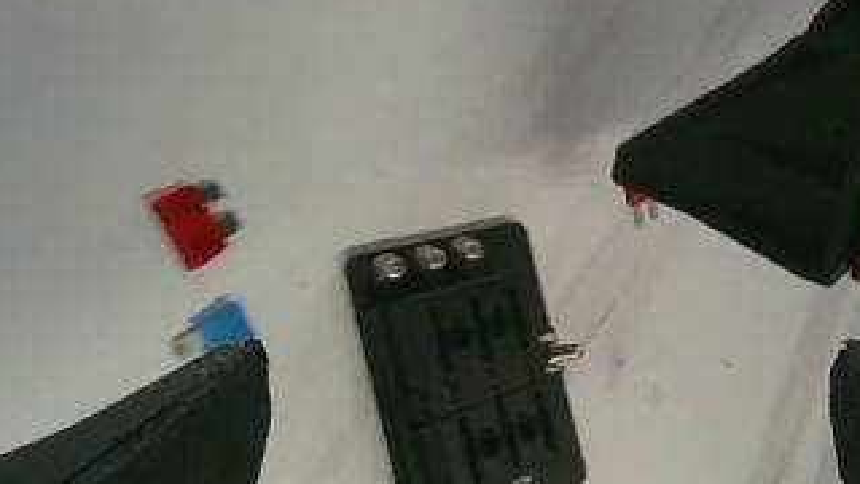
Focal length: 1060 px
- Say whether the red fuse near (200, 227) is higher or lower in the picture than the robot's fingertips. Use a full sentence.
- In the picture, the red fuse near (200, 227) appears higher than the robot's fingertips.
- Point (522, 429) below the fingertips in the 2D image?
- Yes.
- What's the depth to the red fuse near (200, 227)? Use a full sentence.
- The red fuse near (200, 227) is at a depth of 255 mm.
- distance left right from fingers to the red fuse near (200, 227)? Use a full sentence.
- I need to move sideways to line up with the red fuse near (200, 227), and the move is 78 mm to the left.
